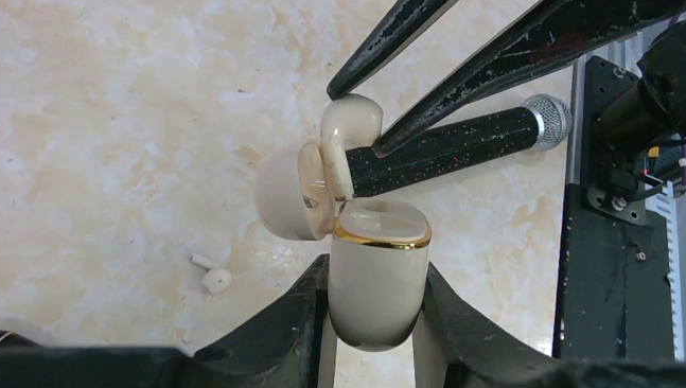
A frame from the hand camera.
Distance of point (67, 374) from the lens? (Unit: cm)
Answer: 3.4cm
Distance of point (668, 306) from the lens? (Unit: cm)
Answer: 39.5cm
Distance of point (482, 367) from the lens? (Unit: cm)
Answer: 6.5cm
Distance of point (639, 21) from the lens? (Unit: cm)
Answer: 9.4cm
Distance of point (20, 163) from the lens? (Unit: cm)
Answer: 30.5cm
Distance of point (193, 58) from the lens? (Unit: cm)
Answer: 37.1cm
